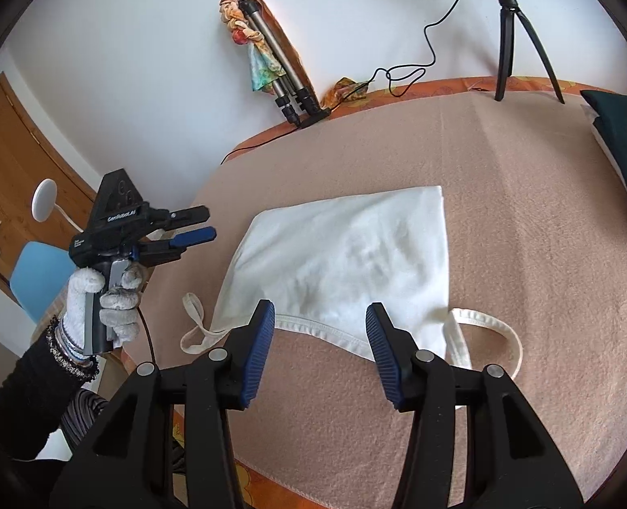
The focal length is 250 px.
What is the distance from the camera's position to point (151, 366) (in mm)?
66

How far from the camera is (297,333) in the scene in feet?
0.737

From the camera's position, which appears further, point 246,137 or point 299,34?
point 246,137

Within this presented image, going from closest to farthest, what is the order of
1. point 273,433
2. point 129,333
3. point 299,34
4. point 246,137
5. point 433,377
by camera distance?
1. point 433,377
2. point 273,433
3. point 129,333
4. point 299,34
5. point 246,137

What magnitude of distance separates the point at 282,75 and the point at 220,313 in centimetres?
42.4

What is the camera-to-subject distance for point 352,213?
0.863ft

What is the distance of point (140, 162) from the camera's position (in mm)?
853

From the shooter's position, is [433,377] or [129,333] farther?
[129,333]

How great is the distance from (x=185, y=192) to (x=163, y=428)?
3.690ft

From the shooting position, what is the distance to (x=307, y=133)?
432mm

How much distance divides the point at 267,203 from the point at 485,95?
39.7 centimetres

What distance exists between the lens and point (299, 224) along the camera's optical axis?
29.7 cm

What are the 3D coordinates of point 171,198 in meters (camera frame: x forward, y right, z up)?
(1.071, -0.704, 0.269)

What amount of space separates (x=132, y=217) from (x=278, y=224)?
0.180m

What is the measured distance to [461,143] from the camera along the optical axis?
24.4 centimetres

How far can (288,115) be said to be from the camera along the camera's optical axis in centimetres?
45.8

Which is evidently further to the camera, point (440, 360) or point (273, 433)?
point (273, 433)

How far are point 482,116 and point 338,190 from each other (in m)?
0.236

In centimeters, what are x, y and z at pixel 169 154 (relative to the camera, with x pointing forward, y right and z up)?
(77.5, -54.9, 37.5)

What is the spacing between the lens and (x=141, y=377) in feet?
0.200

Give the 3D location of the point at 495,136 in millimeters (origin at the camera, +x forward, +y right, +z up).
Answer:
(222, 225, 144)

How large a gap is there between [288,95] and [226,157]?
0.849 feet

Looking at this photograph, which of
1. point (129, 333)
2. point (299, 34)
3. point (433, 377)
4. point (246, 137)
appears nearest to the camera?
point (433, 377)
